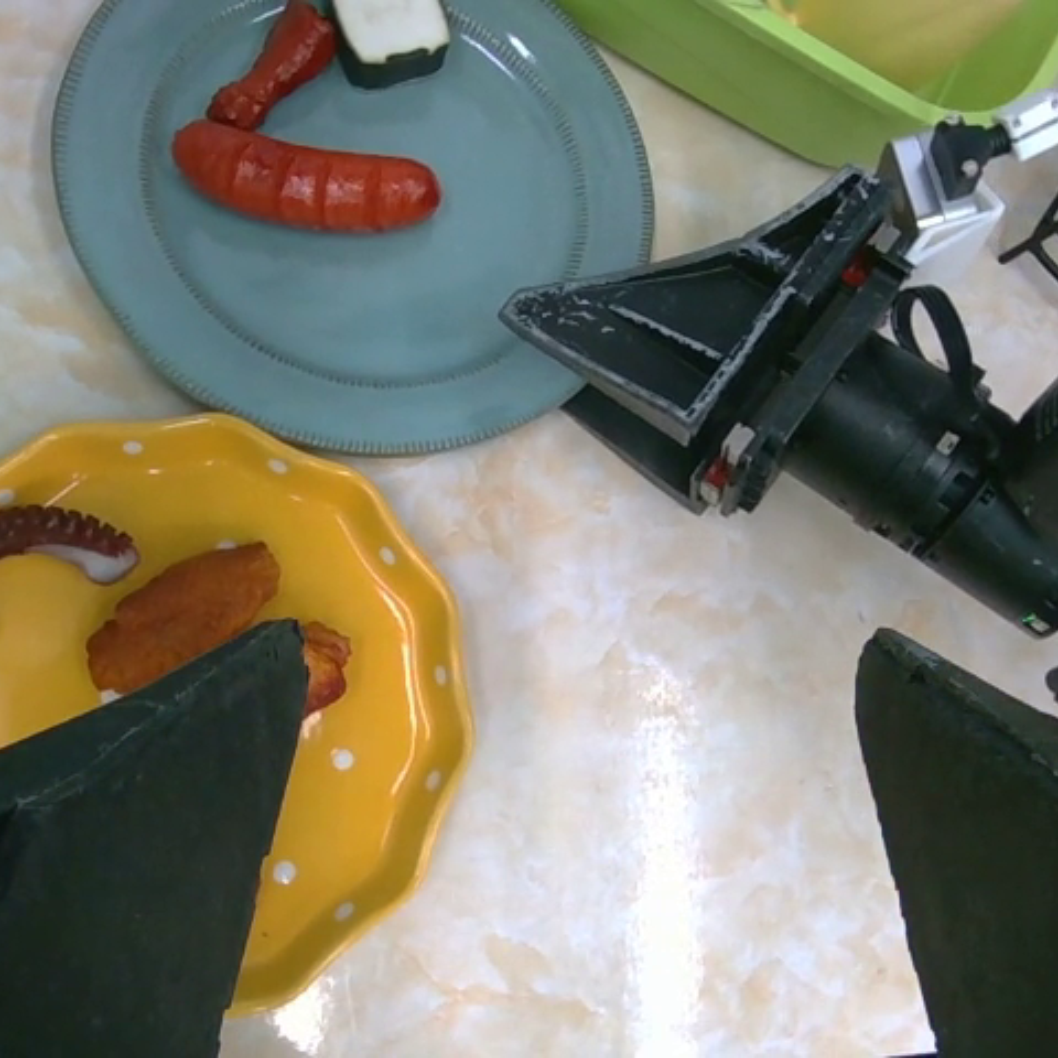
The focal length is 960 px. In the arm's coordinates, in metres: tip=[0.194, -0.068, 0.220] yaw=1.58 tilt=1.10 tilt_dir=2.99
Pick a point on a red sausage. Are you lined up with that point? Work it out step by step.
Red sausage: at (298, 186)
Going straight down, the gripper lands at: (404, 695)
Error right in the image ≈ -0.048 m
Error up in the image ≈ 0.175 m
Image right, in the arm's axes = (cos(yaw), sin(yaw)) = (cos(1.58), sin(1.58)) = (-0.009, 1.000)
Image up, in the arm's axes = (-sin(yaw), cos(yaw)) = (-1.000, -0.009)
Move = error right · image right + error up · image up = -0.048 · (-0.009, 1.000) + 0.175 · (-1.000, -0.009) = (-0.175, -0.050) m
Goal = tip + move = (0.194, -0.068) + (-0.175, -0.050) = (0.019, -0.118) m
Length of the move = √((-0.175)² + (-0.050)²) = 0.182 m
Lined up (within 0.02 m)? 0.182 ≥ 0.02, so no
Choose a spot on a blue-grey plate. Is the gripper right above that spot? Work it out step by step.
Blue-grey plate: at (331, 336)
Going straight down, the gripper lands at: (404, 695)
Error right in the image ≈ -0.033 m
Error up in the image ≈ 0.130 m
Image right, in the arm's axes = (cos(yaw), sin(yaw)) = (cos(1.58), sin(1.58)) = (-0.009, 1.000)
Image up, in the arm's axes = (-sin(yaw), cos(yaw)) = (-1.000, -0.009)
Move = error right · image right + error up · image up = -0.033 · (-0.009, 1.000) + 0.130 · (-1.000, -0.009) = (-0.130, -0.034) m
Goal = tip + move = (0.194, -0.068) + (-0.130, -0.034) = (0.064, -0.102) m
Length of the move = √((-0.130)² + (-0.034)²) = 0.134 m
Lined up (within 0.02 m)? 0.134 ≥ 0.02, so no
